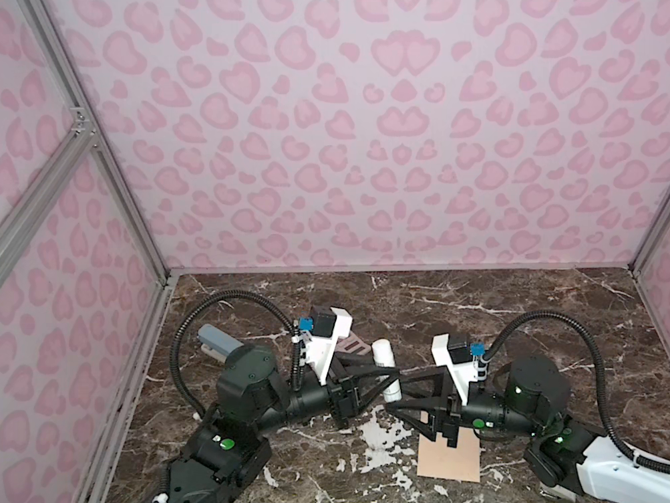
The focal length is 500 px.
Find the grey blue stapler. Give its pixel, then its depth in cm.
(217, 344), 103.0 cm
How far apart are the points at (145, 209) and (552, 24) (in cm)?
90.7
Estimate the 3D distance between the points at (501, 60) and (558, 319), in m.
0.590
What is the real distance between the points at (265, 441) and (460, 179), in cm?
73.8
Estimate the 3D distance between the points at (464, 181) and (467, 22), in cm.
31.7
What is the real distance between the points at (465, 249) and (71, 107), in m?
0.869
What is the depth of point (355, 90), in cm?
94.3
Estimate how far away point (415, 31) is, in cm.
86.9
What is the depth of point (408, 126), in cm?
99.0
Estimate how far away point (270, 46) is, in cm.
87.9
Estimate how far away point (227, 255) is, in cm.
124.3
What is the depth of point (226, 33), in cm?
86.1
